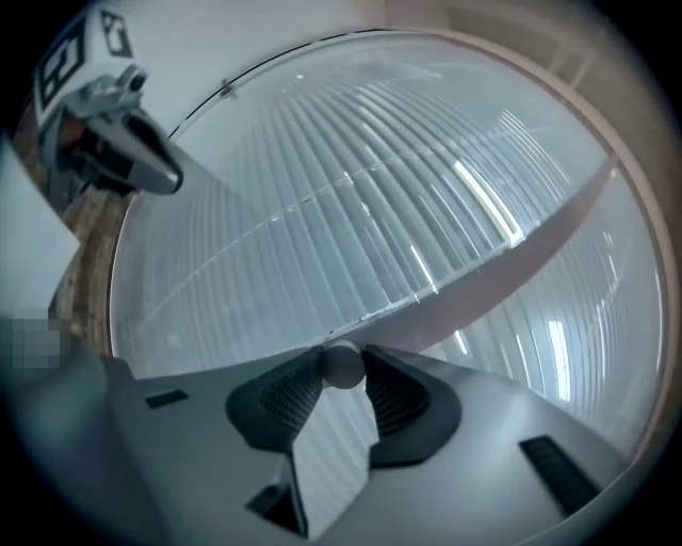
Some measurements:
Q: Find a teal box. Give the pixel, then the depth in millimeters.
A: Teal box not visible.
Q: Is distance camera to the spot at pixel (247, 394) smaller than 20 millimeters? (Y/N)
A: N.
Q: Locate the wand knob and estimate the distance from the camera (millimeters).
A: (344, 367), 109 millimeters
